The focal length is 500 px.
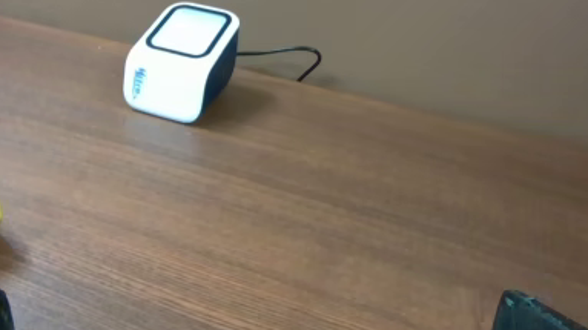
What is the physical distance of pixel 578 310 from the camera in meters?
0.37

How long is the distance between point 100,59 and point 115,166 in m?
0.24

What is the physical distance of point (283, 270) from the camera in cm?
35.1

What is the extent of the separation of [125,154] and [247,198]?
0.401 ft

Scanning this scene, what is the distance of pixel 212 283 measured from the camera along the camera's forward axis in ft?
1.09

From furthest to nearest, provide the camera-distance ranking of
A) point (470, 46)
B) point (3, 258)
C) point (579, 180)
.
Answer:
1. point (470, 46)
2. point (579, 180)
3. point (3, 258)

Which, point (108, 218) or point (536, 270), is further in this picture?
point (536, 270)

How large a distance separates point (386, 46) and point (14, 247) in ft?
1.46

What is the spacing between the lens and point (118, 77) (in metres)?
0.57

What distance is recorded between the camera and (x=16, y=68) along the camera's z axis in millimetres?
547

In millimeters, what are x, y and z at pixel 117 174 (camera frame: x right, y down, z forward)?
(-150, 8, 412)

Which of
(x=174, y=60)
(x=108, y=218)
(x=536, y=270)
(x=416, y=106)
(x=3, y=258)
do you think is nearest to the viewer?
(x=3, y=258)

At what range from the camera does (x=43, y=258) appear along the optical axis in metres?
0.32

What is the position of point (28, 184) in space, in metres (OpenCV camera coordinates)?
(-0.212, 0.016, 0.382)

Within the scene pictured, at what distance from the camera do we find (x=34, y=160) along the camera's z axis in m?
0.41

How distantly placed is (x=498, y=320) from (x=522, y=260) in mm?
336

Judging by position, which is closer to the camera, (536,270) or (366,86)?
(536,270)

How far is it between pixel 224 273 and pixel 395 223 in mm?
152

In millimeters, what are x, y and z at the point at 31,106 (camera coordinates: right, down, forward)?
(-267, -59, 483)

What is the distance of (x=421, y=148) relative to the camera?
53.0cm

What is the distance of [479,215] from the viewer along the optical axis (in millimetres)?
444

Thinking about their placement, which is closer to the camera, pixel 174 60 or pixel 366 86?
pixel 174 60

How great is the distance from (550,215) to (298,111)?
26.4 centimetres
